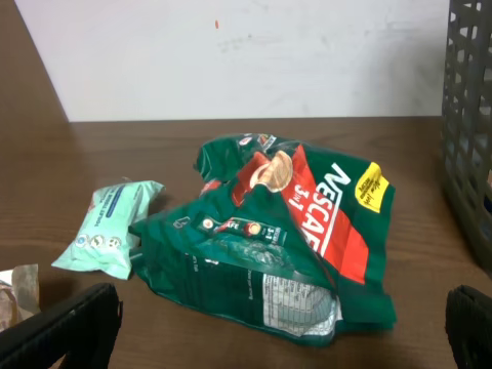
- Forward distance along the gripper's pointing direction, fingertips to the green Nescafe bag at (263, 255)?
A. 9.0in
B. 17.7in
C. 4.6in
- C.
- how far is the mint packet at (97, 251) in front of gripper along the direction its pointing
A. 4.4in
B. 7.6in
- B.
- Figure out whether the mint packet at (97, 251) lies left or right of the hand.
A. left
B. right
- A.
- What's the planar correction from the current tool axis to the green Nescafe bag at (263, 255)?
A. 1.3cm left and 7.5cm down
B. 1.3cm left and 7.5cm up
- A.
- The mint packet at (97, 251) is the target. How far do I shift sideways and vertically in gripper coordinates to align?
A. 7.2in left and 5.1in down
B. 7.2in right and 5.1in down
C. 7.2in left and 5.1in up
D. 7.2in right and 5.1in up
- A.
